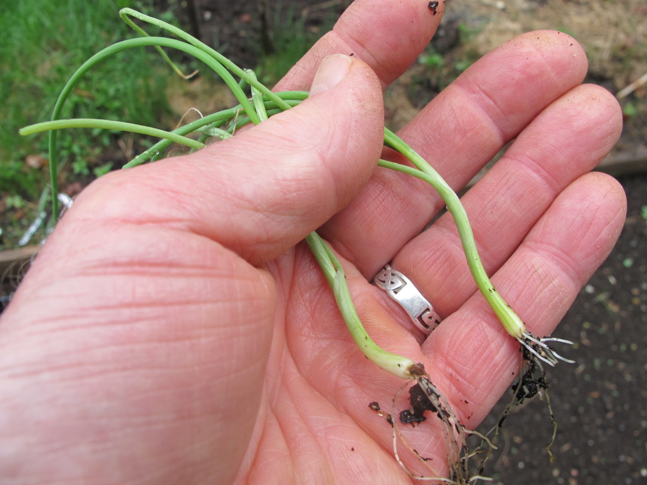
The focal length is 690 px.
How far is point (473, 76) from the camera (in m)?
0.195
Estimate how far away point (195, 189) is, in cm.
14.1
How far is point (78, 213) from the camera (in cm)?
13.7
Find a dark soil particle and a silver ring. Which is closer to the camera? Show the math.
Dark soil particle: at (416, 406), depth ~ 16.6 cm
Silver ring: at (408, 298), depth ~ 18.7 cm
Comparison: 16.6 < 18.7
Answer: dark soil particle
